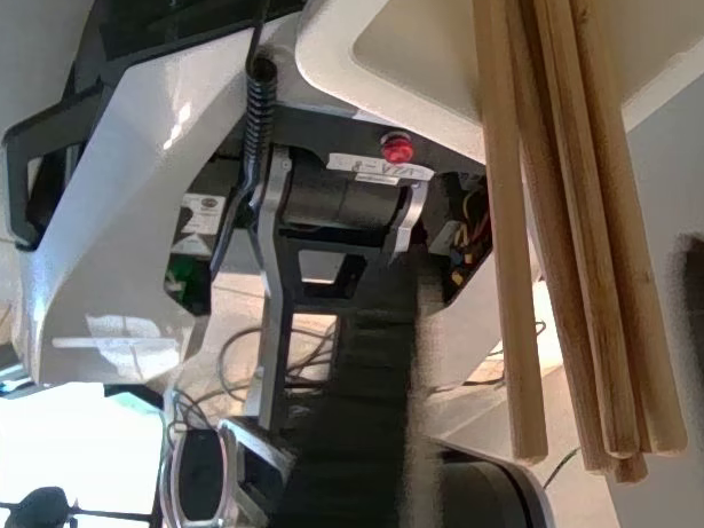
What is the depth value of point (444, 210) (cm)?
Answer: Approximately 83.2 cm.
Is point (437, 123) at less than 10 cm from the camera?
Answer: no
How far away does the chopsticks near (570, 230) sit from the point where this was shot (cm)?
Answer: The depth is 15.3 cm.
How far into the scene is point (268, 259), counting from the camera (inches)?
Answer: That's 31.1 in.
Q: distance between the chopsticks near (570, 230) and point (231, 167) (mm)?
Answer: approx 577 mm
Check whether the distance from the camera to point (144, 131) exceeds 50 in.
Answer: no
